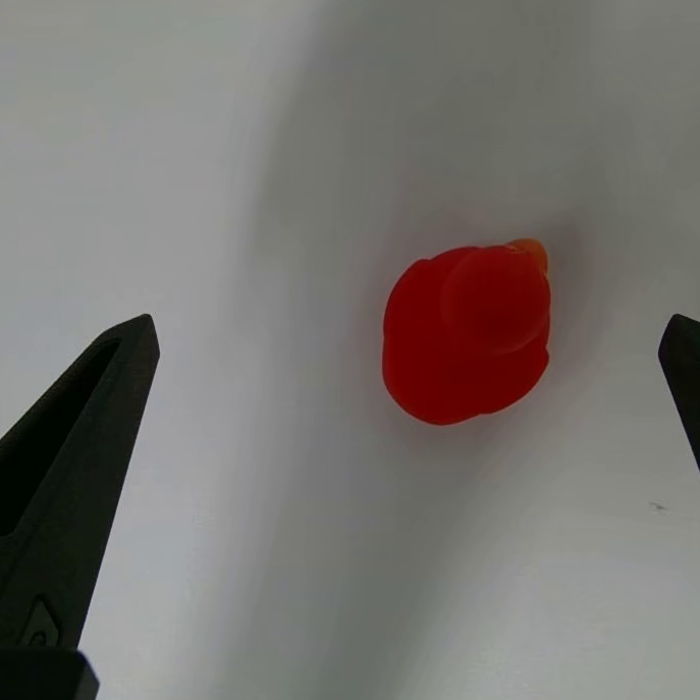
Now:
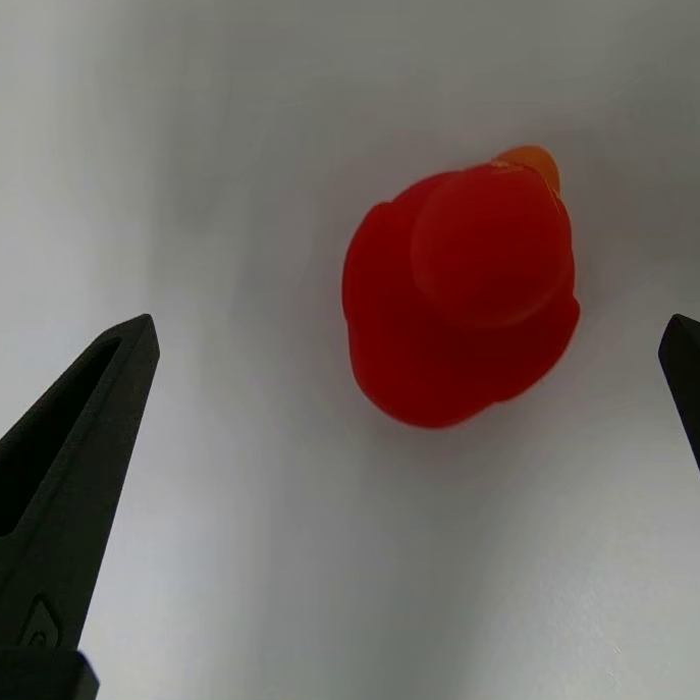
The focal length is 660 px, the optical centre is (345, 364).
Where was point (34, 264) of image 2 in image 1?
[105, 265]
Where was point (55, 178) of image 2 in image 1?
[136, 203]
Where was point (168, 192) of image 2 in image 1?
[222, 229]
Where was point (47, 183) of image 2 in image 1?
[129, 206]
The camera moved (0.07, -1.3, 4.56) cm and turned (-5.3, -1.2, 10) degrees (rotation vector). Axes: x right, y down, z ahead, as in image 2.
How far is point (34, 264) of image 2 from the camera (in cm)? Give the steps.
In image 1: (105, 265)
Lens distortion: small
Without the rotation = (105, 265) rotated by (5.3, 1.2, -10) degrees = (98, 246)
Disparity in x = 98 - 34 = 64 px
Pixels from centre = 98 - 345 = -247 px
Depth = (focal length * move right - pixels from centre * move ahead) / disparity = (660 * 0.07 - (-247) * 4.56) / 64 = (46.2 - (-1126.32)) / 64 = 1172.52 / 64 = 18.3 cm
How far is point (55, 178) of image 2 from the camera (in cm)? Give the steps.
In image 1: (136, 203)
Lens distortion: small
Without the rotation = (136, 203) rotated by (5.3, 1.2, -10) degrees = (116, 177)
Disparity in x = 116 - 55 = 61 px
Pixels from centre = 116 - 345 = -229 px
Depth = (focal length * move right - pixels from centre * move ahead) / disparity = (660 * 0.07 - (-229) * 4.56) / 61 = (46.2 - (-1044.24)) / 61 = 1090.44 / 61 = 17.9 cm
